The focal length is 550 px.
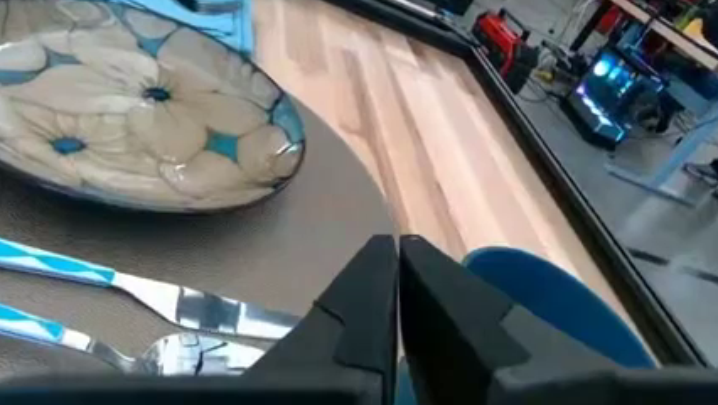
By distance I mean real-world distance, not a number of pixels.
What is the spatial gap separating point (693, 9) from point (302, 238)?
3407mm

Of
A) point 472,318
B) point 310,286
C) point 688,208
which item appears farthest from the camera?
point 688,208

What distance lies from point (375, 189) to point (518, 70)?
2.709 meters

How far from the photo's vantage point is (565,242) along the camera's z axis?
1.483 feet

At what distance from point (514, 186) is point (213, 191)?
29.4cm

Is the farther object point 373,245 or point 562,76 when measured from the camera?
point 562,76

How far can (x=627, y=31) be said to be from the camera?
3.183 metres

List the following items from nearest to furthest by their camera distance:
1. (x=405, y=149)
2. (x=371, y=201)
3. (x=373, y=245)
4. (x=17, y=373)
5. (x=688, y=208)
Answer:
(x=373, y=245), (x=17, y=373), (x=371, y=201), (x=405, y=149), (x=688, y=208)

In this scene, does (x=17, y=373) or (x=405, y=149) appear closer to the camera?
(x=17, y=373)

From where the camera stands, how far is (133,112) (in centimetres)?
31.6

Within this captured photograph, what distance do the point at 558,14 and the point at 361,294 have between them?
378.0cm

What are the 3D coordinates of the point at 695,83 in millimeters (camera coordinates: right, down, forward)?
(1894, -670, 3082)

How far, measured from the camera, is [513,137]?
0.588 metres

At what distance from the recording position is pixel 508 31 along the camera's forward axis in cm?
288.9

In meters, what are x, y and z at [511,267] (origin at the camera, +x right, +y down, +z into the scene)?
(0.057, 0.024, 0.207)

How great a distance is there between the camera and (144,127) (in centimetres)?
30.9

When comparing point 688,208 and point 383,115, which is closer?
point 383,115

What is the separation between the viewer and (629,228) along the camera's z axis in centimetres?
250.2

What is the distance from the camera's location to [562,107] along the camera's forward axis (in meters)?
3.426

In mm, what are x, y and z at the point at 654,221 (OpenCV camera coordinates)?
(1447, 93, 2714)

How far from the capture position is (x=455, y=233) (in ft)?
1.269

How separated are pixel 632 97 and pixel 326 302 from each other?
3.519 metres
